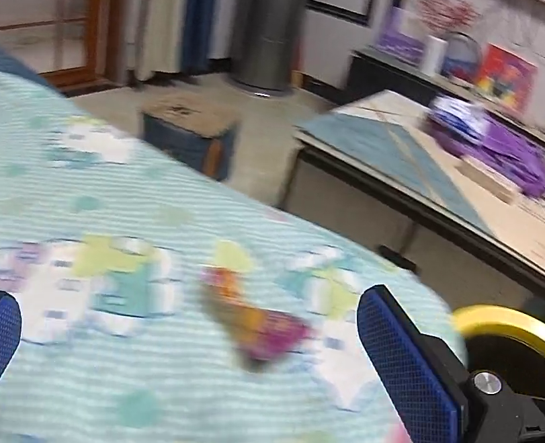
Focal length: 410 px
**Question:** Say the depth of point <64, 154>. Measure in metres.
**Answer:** 0.328m

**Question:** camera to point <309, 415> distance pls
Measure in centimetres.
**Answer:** 19.5cm

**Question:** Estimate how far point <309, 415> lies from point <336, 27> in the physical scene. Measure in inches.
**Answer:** 97.4in

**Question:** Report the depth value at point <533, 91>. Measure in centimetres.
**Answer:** 177.1cm

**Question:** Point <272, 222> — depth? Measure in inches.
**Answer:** 12.8in

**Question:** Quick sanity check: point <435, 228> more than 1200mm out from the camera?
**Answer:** no

